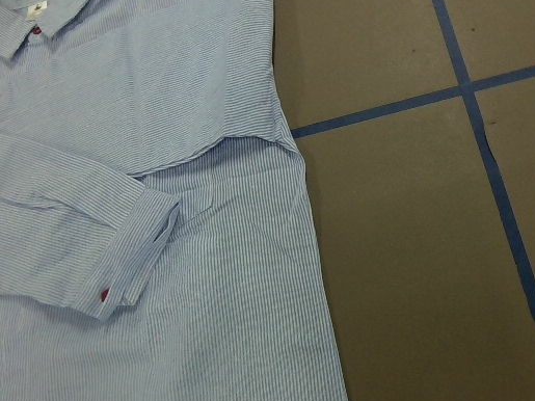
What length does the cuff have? about 114 mm
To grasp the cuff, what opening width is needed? about 41 mm
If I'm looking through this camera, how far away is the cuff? about 397 mm
